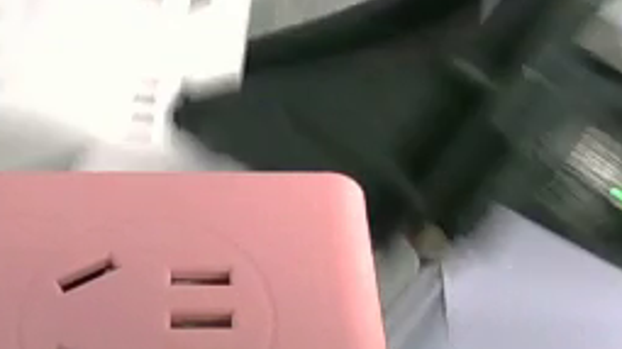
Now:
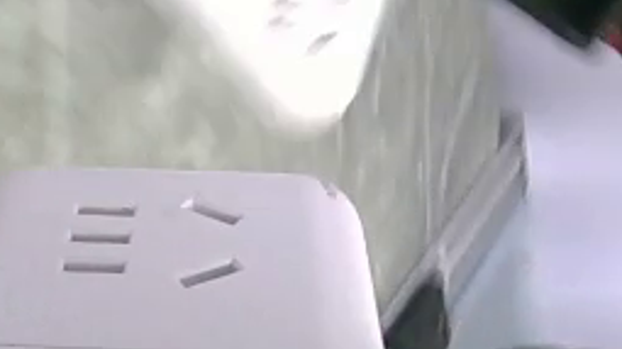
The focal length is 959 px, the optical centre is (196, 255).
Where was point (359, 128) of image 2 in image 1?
hidden
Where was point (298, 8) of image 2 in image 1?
hidden
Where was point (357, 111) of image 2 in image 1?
hidden
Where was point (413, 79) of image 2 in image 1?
hidden
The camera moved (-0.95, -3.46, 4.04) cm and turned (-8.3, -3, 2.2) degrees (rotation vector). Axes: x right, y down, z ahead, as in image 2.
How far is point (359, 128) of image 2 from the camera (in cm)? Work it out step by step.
Match in image 1: hidden, so can't triangulate
Depth ~ 58.3 cm
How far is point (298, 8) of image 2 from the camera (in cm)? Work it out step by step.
Match in image 1: hidden, so can't triangulate
Depth ~ 50.9 cm
